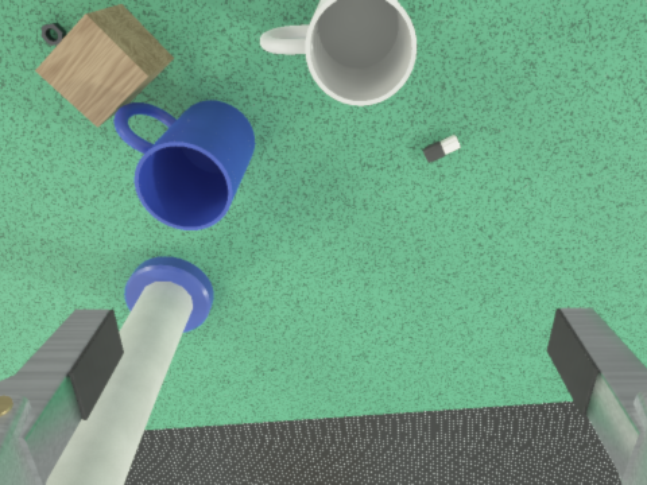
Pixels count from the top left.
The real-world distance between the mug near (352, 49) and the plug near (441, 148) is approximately 12 centimeters.
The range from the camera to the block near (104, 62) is 40 centimeters.
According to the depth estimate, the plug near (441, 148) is 48 centimeters from the camera.
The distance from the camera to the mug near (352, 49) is 45 centimeters.
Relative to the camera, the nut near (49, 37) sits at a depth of 46 centimeters.
